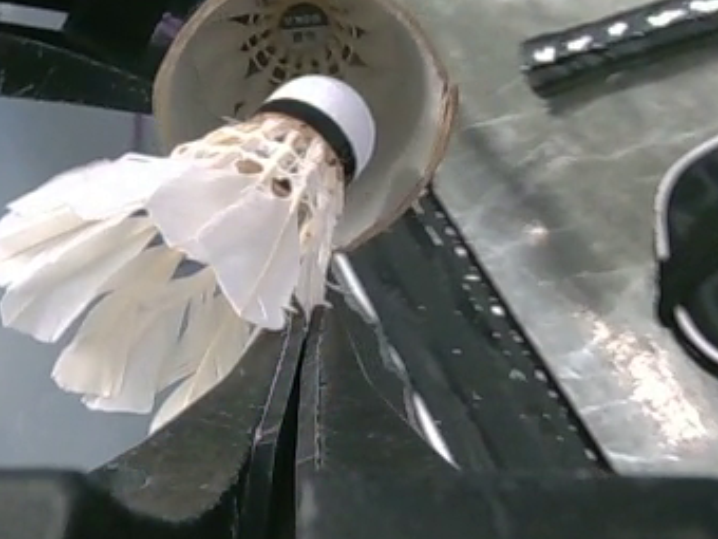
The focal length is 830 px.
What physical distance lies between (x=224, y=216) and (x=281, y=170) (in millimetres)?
18

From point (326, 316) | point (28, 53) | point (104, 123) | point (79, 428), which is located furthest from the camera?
point (104, 123)

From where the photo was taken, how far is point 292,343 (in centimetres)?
12.2

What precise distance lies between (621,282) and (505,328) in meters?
0.060

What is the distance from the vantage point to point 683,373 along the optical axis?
35.4 cm

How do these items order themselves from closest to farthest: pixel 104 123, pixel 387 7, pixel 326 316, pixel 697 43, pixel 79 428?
pixel 326 316
pixel 387 7
pixel 697 43
pixel 79 428
pixel 104 123

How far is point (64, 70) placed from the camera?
252 millimetres

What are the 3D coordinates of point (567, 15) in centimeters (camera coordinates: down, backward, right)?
(-12.9, -41.8, 10.6)

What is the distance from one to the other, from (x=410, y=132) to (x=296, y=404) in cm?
11.1

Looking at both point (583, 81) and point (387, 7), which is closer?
point (387, 7)

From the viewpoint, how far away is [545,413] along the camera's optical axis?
386 millimetres

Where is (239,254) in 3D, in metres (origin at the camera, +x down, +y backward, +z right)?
(-0.003, -0.140, -0.020)

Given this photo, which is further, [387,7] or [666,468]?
[666,468]

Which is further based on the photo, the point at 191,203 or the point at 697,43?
the point at 697,43

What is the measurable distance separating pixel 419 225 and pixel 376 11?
0.270 metres

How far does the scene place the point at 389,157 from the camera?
0.667 feet

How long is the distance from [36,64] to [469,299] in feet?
0.805

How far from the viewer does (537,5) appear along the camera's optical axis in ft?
1.411

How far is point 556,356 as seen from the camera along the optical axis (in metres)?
0.390

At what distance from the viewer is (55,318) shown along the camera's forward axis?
145 millimetres

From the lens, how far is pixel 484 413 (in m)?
0.403

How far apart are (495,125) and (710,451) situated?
18.8cm

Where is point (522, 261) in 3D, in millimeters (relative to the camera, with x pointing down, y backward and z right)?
(-5, -409, 80)
